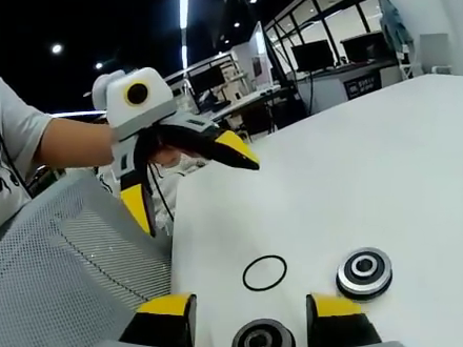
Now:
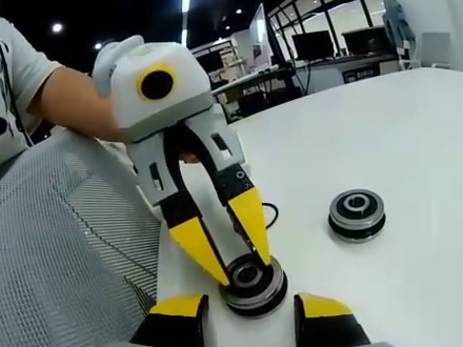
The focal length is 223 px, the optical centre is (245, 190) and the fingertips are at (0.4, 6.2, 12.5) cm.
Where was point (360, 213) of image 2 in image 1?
[368, 278]
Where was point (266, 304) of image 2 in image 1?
out of view
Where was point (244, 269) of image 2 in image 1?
[254, 337]
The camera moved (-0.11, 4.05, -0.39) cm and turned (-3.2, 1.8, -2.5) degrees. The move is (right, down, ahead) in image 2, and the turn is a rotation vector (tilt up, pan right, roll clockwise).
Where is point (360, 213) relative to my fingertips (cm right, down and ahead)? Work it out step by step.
Match in image 1: (368, 278)
Lens distortion: too large to triangulate
Estimated depth ≈ 13.8 cm
Right of the camera ≈ 7.9 cm
Down from the camera ≈ 1.6 cm
Offset = (right, down, depth) - fingertips = (7.9, 1.6, 13.8) - (0.4, 6.2, 12.5) = (7.5, -4.6, 1.3) cm
Between the fingers? no
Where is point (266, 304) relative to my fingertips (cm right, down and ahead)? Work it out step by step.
Match in image 1: out of view, so can't triangulate
Estimated depth ≈ 11.5 cm
Right of the camera ≈ 1.2 cm
Down from the camera ≈ 6.5 cm
Offset = (right, down, depth) - fingertips = (1.2, 6.5, 11.5) - (0.4, 6.2, 12.5) = (0.8, 0.3, -1.0) cm
Between the fingers? yes
